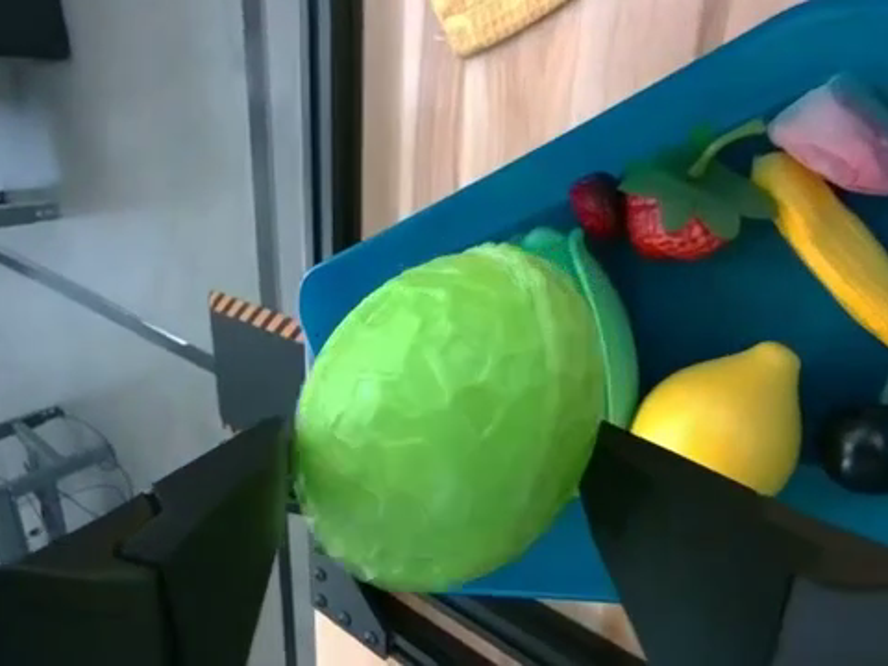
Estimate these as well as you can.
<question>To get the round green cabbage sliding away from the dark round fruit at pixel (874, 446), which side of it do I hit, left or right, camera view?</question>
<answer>Right.</answer>
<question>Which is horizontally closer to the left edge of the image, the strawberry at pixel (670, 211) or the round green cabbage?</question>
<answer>The round green cabbage.</answer>
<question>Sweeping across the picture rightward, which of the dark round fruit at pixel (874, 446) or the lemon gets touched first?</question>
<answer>The lemon.</answer>
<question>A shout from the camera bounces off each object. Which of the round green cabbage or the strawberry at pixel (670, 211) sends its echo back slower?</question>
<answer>The strawberry.</answer>
